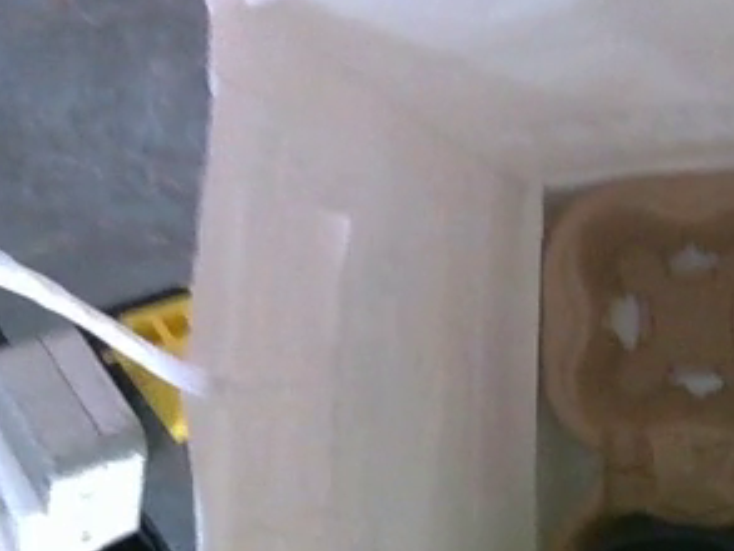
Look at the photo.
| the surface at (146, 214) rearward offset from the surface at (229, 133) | 31.6 cm |
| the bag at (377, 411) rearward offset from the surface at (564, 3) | 4.7 cm |
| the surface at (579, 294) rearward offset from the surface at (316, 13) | 17.7 cm |
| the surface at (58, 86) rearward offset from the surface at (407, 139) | 28.0 cm |
